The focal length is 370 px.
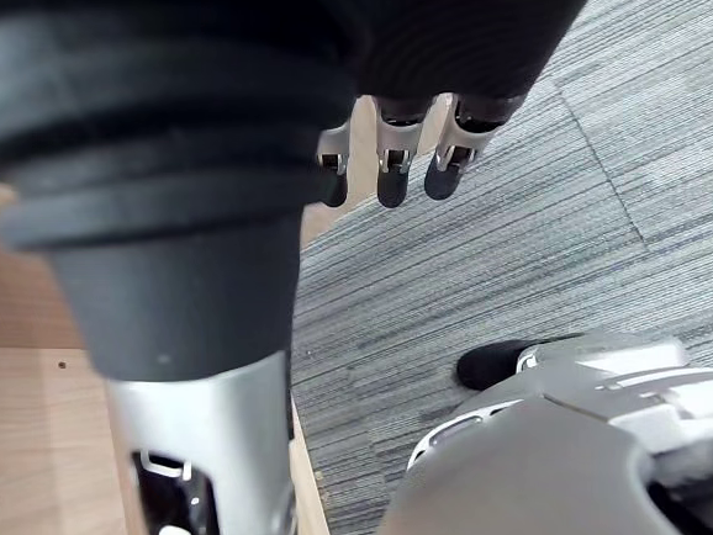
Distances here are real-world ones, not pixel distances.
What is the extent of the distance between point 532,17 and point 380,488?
0.650 m

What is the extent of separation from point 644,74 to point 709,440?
2.263 ft

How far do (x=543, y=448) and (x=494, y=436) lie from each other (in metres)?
0.022

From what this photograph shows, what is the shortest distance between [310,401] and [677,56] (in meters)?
0.790

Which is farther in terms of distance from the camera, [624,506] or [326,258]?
[326,258]

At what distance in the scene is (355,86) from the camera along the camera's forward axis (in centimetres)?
7.0

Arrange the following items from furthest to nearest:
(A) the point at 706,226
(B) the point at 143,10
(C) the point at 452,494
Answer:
(A) the point at 706,226 > (C) the point at 452,494 > (B) the point at 143,10

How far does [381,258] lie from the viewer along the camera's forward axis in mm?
662

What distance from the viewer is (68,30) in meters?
0.039

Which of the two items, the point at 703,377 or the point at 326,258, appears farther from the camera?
the point at 326,258

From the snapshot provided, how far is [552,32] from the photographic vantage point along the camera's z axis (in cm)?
7.9

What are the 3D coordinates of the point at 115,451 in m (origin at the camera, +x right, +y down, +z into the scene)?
(-0.427, 0.326, 0.618)

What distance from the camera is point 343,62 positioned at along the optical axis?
0.062 m

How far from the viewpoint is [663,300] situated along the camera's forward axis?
0.527 metres

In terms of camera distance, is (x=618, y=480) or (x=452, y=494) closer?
(x=618, y=480)

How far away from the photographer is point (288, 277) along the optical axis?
65 millimetres

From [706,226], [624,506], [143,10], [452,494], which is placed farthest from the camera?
[706,226]

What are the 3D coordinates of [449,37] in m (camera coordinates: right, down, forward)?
(0.017, -0.043, 0.074)

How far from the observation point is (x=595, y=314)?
546 millimetres

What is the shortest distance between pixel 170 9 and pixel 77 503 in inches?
29.61

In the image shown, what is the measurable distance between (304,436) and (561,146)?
640mm

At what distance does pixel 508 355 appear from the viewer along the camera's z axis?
55.3 centimetres

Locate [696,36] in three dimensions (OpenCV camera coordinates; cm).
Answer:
(50.4, -34.3, 57.7)
